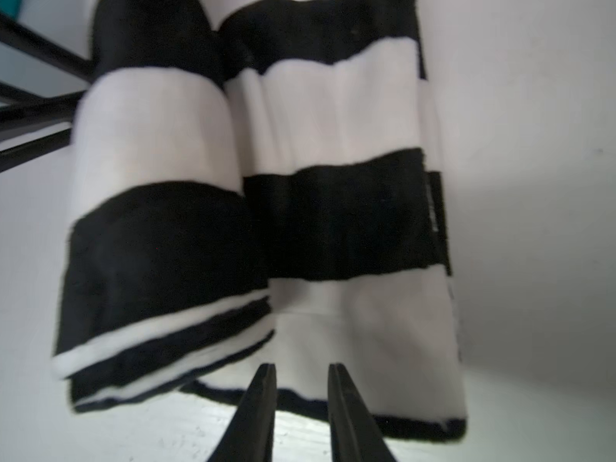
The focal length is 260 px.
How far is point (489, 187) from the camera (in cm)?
14.7
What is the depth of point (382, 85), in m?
0.149
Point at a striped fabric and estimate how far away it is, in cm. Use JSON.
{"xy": [209, 124], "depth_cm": 13.4}
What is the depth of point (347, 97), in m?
0.157
